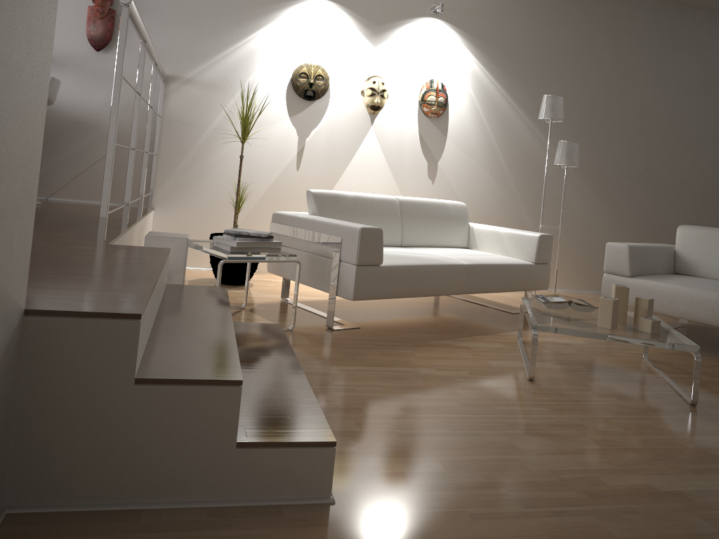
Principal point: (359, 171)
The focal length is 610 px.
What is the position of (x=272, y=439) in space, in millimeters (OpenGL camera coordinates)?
(-216, -669, -1530)

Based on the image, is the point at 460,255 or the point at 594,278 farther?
the point at 594,278

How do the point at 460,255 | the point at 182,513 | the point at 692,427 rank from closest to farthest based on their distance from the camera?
1. the point at 182,513
2. the point at 692,427
3. the point at 460,255

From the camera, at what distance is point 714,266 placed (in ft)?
13.5

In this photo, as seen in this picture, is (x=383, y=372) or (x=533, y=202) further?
(x=533, y=202)

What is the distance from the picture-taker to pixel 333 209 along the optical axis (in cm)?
389

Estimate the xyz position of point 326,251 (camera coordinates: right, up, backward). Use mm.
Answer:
(-181, -447, -3417)

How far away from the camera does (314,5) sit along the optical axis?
5.07 m

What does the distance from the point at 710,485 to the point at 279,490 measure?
1318 mm

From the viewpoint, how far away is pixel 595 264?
18.8 feet

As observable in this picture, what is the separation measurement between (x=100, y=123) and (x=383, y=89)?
2.23 m

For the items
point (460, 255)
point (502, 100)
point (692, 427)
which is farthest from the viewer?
point (502, 100)

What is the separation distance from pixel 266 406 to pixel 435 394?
921 mm

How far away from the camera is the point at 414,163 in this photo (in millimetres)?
5290

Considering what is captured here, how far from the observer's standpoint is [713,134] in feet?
19.8

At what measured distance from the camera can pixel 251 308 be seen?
3.65 m

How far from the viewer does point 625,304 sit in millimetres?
2968

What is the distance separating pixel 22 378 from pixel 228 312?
0.86 m

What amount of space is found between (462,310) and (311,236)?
4.41 ft

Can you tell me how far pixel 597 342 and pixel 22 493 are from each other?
3.16m

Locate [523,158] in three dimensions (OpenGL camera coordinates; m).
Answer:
(1.48, 0.12, -5.54)

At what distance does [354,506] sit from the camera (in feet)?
5.05

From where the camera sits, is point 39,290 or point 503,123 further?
point 503,123
